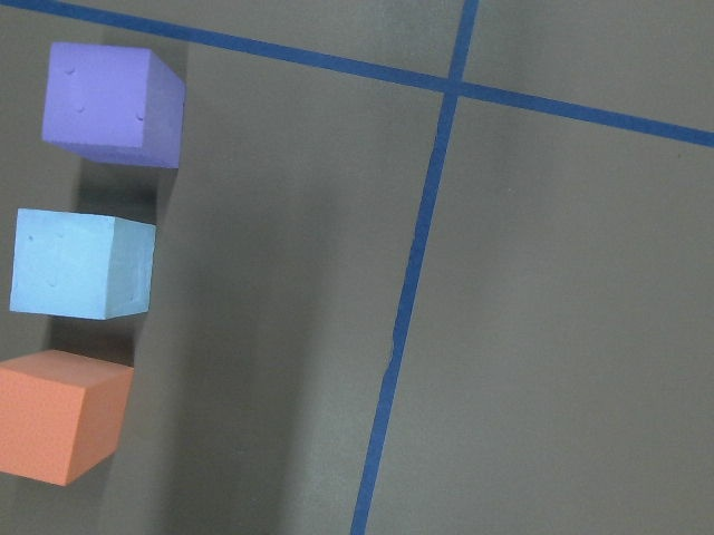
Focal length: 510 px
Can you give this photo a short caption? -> Three colourful blocks sit beside crossing blue lines on a grey surface.
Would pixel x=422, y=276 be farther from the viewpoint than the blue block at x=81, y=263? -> Yep
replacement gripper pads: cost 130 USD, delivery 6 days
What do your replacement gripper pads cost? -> The replacement gripper pads cost 130 USD.
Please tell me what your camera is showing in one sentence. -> A purple, a light blue and an orange block are lined up at the left on a grey surface, with two dark blue lines crossing near the top.
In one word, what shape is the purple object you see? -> Cube
